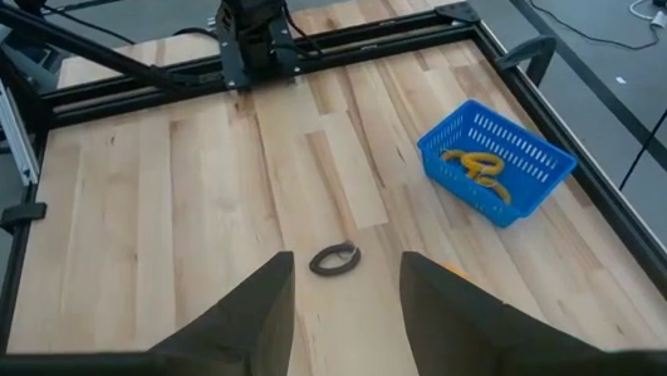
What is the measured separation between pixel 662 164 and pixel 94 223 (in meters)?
1.928

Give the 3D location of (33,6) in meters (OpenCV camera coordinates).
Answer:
(-1.034, -0.623, 1.352)

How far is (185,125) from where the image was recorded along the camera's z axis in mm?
627

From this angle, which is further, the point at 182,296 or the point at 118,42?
the point at 118,42

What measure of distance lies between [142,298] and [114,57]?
35.1cm

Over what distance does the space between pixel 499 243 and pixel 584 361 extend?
19.01 inches

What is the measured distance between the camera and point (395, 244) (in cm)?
49.8

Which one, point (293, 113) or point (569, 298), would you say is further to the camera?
point (293, 113)

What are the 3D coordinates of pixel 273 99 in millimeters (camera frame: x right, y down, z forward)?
(-97, -140, 651)

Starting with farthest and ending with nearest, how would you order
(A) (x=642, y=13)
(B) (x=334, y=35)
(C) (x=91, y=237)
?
(A) (x=642, y=13) → (B) (x=334, y=35) → (C) (x=91, y=237)

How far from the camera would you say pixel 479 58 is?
691 mm

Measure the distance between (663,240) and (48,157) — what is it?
178.0 cm

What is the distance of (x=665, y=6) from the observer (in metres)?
2.186

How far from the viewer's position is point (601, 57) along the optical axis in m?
1.981

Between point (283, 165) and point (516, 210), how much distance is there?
0.302 metres

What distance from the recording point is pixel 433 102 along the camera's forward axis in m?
0.636

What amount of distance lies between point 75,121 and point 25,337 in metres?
0.348

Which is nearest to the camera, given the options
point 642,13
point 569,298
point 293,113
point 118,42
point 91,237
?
point 569,298

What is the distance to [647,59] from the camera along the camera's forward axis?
1.960m

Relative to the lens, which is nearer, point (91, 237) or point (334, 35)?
point (91, 237)

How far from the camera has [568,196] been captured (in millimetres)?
531

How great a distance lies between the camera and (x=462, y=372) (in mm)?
72

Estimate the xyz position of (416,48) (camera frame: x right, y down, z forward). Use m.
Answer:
(0.140, -0.237, 0.709)
